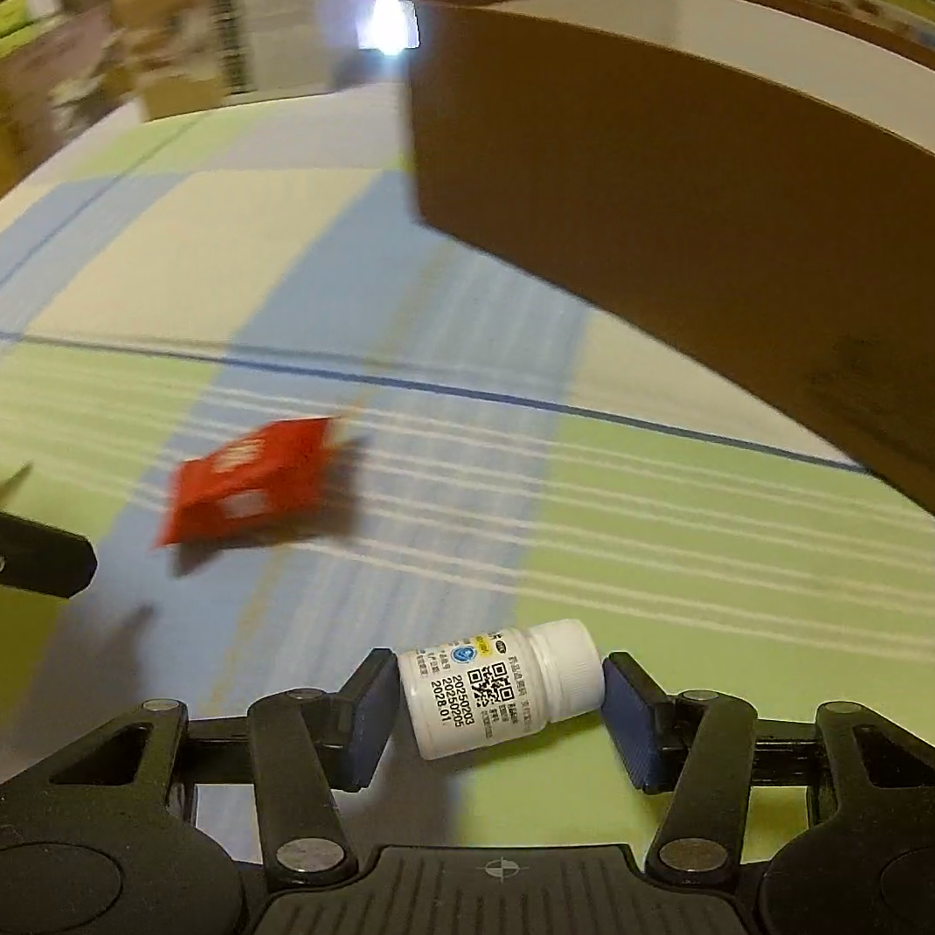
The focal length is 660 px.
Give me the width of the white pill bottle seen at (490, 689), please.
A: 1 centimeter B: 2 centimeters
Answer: B
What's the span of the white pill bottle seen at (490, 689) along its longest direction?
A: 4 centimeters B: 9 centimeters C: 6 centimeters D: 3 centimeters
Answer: A
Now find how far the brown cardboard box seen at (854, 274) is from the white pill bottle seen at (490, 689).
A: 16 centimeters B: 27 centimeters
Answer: A
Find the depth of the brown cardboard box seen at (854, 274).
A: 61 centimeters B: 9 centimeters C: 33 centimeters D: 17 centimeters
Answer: D
